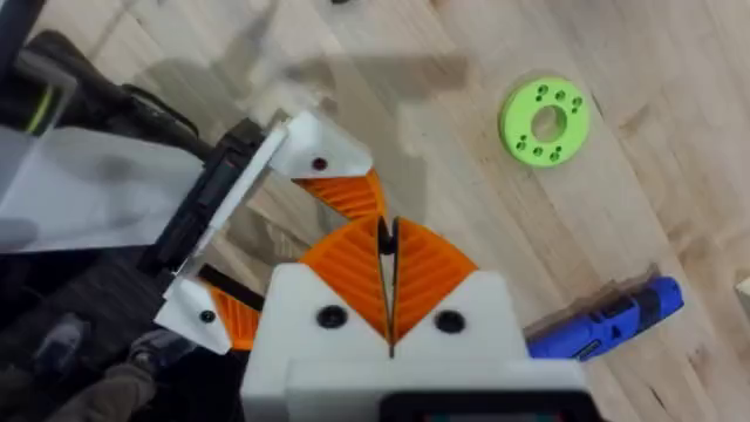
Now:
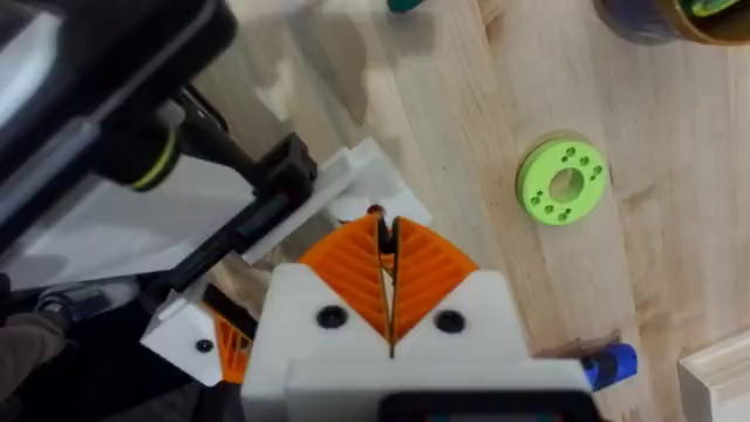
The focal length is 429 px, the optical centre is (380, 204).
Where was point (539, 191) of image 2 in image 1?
[523, 136]
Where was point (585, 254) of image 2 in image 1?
[594, 191]
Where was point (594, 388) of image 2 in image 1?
[641, 329]
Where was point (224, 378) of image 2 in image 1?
[233, 345]
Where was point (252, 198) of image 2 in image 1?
[202, 170]
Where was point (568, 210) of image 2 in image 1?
[559, 148]
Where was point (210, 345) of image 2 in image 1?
[212, 315]
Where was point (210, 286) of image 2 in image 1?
[205, 266]
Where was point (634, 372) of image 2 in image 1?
[681, 305]
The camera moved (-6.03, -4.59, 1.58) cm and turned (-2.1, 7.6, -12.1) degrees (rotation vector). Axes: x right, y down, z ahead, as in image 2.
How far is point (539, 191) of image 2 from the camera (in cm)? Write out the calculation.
Match in image 1: (523, 136)
Lens distortion: small
Without the rotation = (523, 136) rotated by (2.1, -7.6, 12.1) degrees = (475, 147)
Disparity in x = 475 - 539 = -64 px
Pixels from centre = 475 - 380 = 95 px
Depth = (focal length * move right - pixels from centre * move ahead) / disparity = (429 * (-6.03) - 95 * 1.58) / (-64) = (-2586.87 - 150.1) / (-64) = -2736.97 / (-64) = 42.8 cm
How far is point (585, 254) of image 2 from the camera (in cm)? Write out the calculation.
Match in image 1: (594, 191)
Lens distortion: small
Without the rotation = (594, 191) rotated by (2.1, -7.6, 12.1) degrees = (527, 213)
Disparity in x = 527 - 585 = -58 px
Pixels from centre = 527 - 380 = 147 px
Depth = (focal length * move right - pixels from centre * move ahead) / disparity = (429 * (-6.03) - 147 * 1.58) / (-58) = (-2586.87 - 232.26) / (-58) = -2819.13 / (-58) = 48.6 cm
